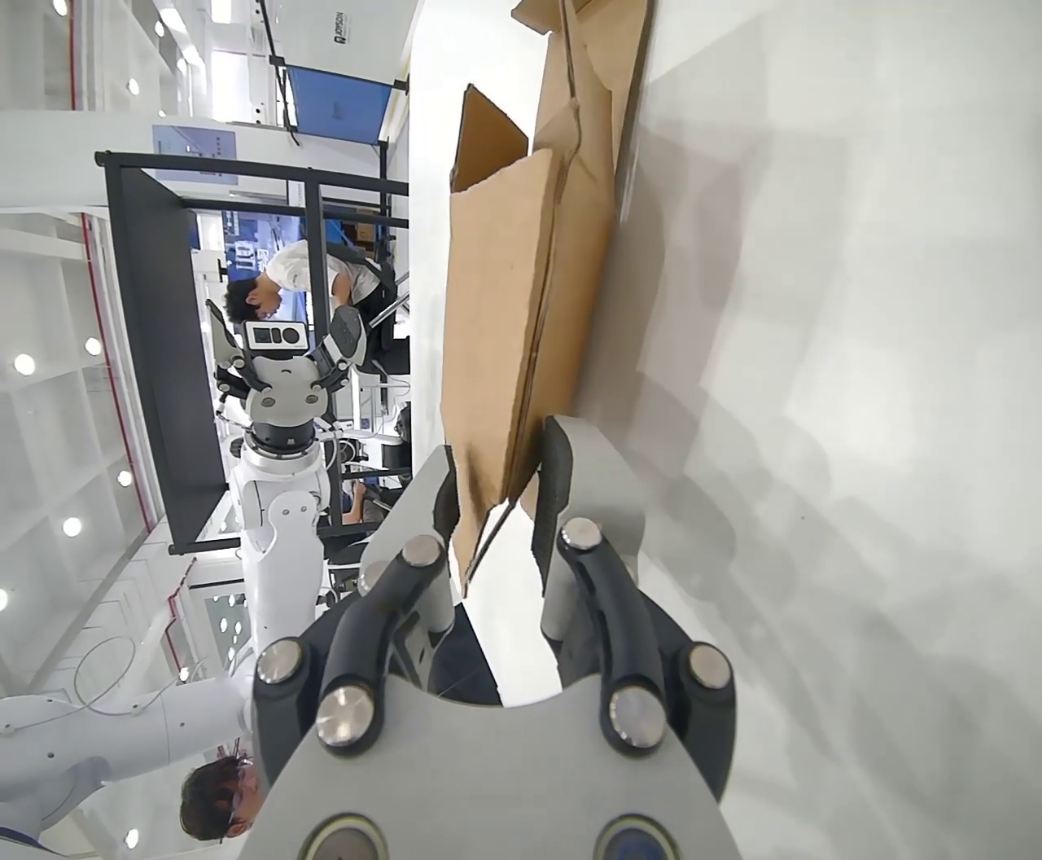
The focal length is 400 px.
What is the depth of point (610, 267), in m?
0.140
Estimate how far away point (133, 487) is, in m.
4.243
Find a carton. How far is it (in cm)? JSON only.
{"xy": [533, 222], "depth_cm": 9.8}
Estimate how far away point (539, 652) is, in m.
0.225
